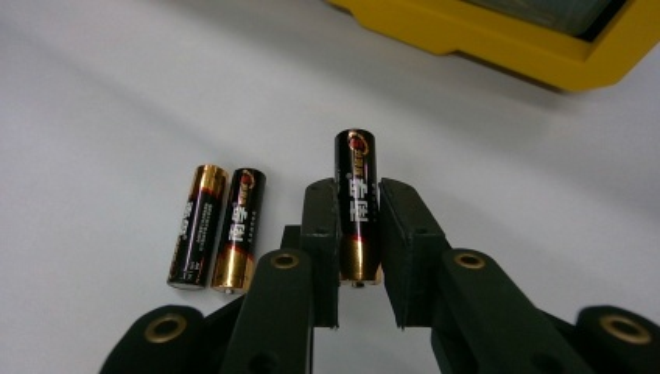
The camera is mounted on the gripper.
**Question:** I need the actual distance from the black-and-gold AA battery at [189, 268] to the black-and-copper cylindrical battery at [234, 257], not the on-screen one. Use centimeters.
**Answer:** 1.7 cm

**Question:** Ignore everything else; how wide is the black-and-gold AA battery at [189, 268] in centimeters?
**Answer:** 1.4 cm

**Question:** Is the black-and-copper cylindrical battery at [234, 257]'s width under 3 cm?
**Answer:** yes

**Question:** What's the physical length of the black-and-gold AA battery at [189, 268] in centimeters?
**Answer:** 4.9 cm

**Question:** Roughly how long would you say the black-and-copper cylindrical battery at [234, 257] is in centimeters?
**Answer:** 4.8 cm

